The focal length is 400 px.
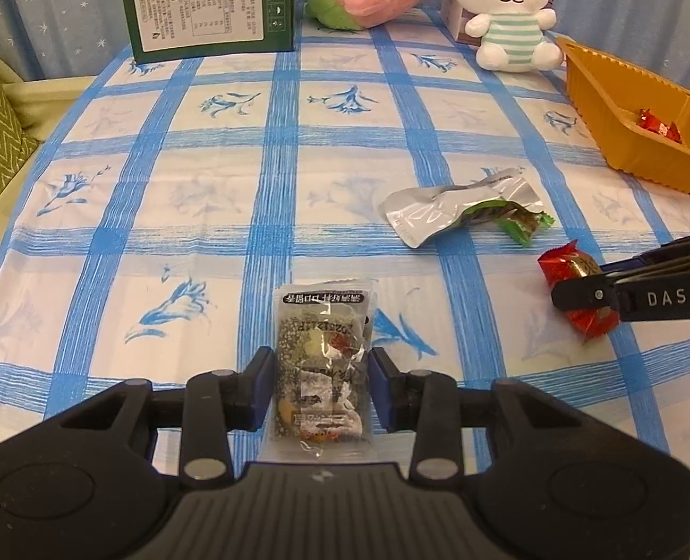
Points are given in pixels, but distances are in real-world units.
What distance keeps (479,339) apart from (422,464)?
0.171 meters

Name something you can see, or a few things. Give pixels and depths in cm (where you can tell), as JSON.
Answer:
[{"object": "blue-checked counter", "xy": [225, 178], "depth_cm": 28.2}, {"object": "clear nut-bar packet", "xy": [322, 364]}]

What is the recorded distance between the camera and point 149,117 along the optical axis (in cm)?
32.3

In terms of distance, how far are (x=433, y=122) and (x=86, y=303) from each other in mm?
319

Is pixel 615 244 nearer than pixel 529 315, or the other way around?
pixel 529 315

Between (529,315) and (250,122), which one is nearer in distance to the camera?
(529,315)

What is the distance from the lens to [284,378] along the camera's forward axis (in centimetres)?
14.8

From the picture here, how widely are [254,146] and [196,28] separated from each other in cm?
21.6

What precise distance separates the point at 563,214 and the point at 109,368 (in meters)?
0.343

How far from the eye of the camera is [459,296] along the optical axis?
23.9 centimetres

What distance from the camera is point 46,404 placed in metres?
0.174

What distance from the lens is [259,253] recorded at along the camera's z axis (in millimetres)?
246

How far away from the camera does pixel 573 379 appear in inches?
8.27

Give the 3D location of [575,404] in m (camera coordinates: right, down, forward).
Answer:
(0.138, 0.075, 0.201)

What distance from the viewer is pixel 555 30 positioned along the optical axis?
0.611m

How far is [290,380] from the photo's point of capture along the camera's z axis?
147mm

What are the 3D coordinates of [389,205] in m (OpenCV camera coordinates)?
(0.031, -0.051, 0.267)

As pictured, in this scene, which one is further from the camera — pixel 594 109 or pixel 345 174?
pixel 594 109
